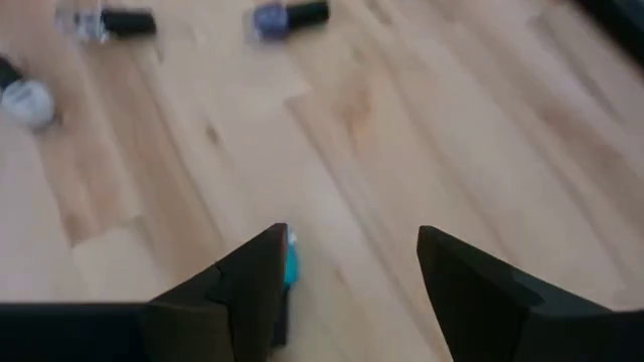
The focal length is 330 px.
sideways and vertical correction to aim the gripper at the purple bottle @ column 278, row 18? 43 millimeters left, then 84 millimeters up
How much reach is still needed along the approach axis to get level with the black cap @ column 128, row 24? 158 millimeters
Shift needed to aim at the black cap @ column 128, row 24, excluding any forward motion? 149 millimeters left, then 80 millimeters up
How far away along the pointing direction is the purple bottle @ column 278, row 18 from the gripper fingertips? 161 millimeters
